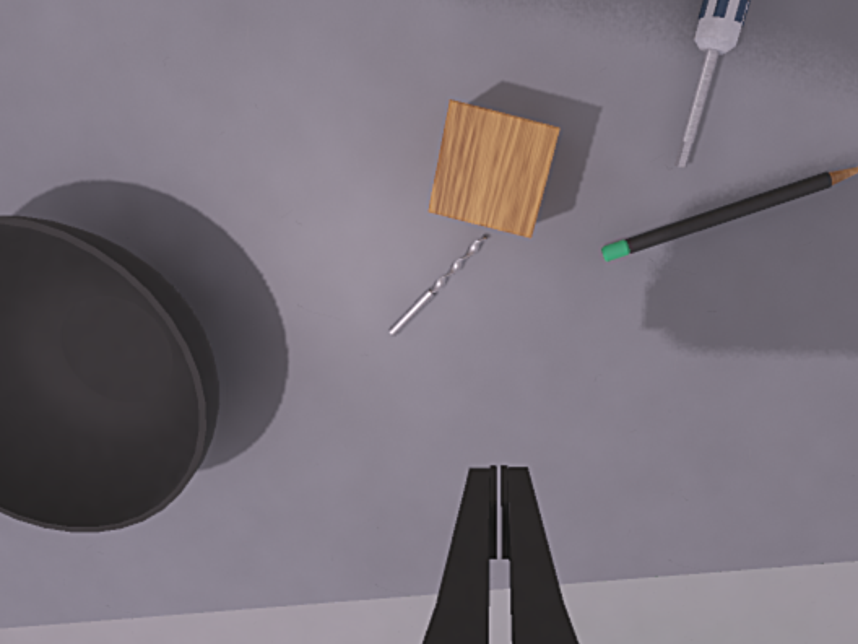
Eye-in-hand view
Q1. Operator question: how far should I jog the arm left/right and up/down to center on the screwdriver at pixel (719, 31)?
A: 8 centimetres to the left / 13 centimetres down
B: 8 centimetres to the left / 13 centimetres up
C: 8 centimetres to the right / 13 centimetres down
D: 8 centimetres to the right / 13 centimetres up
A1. D

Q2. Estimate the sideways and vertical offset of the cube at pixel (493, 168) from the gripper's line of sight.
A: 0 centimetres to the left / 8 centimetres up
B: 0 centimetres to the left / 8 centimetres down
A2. A

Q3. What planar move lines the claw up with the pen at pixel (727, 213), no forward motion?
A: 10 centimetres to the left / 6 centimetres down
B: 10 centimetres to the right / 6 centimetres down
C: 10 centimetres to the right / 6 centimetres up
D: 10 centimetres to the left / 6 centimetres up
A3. C

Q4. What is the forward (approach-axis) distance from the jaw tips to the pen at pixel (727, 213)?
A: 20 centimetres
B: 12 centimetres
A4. B

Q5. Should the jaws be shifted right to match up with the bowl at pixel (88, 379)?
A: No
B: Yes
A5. A

